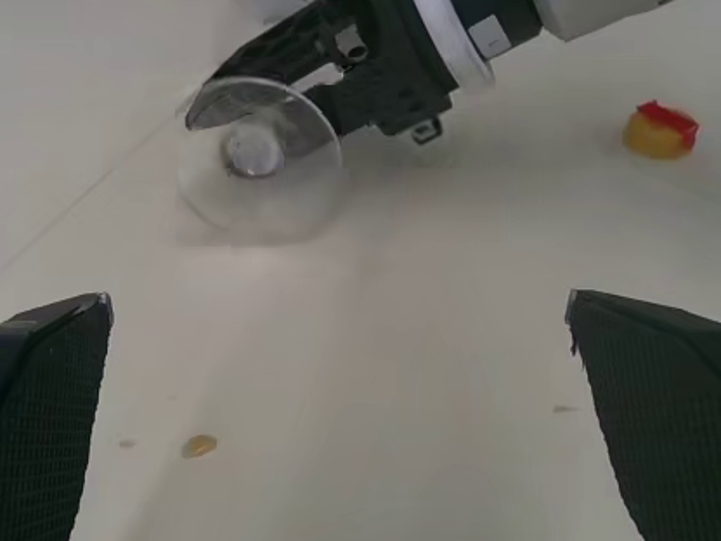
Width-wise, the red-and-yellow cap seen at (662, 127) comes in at 0.03 meters.
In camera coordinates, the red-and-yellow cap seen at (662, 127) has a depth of 0.31 meters.
